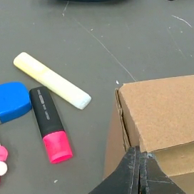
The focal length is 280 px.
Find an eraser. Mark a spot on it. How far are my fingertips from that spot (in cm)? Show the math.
Where the fingertips would meet: pixel (140, 154), depth ≈ 14.9 cm
Eraser: pixel (5, 101), depth ≈ 33.2 cm
Ahead = object depth - fingertip depth = 33.2 - 14.9 = 18.3 cm
Right of the fingertips ≈ -16.0 cm
Down from the fingertips ≈ -4.0 cm
Total distance = √(ahead² + right² + down²) = √(18.3² + (-16.0)² + (-4.0)²) = 24.6 cm
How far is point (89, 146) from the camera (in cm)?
34.4
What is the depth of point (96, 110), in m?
0.370
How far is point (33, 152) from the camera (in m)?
0.329
